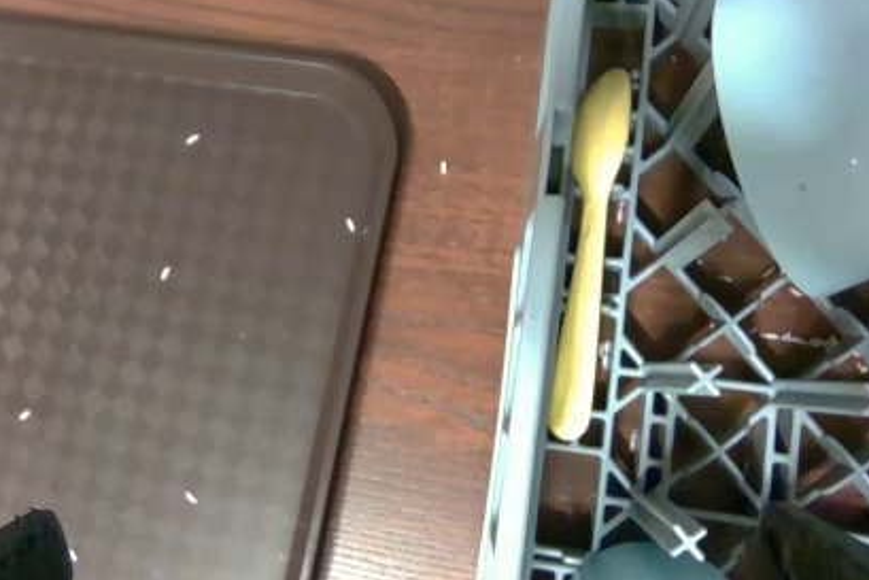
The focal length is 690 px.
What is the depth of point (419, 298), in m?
0.33
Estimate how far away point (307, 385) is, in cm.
33.3
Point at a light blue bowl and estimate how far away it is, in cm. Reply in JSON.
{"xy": [838, 107], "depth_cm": 19.5}
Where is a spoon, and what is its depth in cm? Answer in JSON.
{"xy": [591, 256], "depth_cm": 29.0}
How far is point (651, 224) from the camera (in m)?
0.31
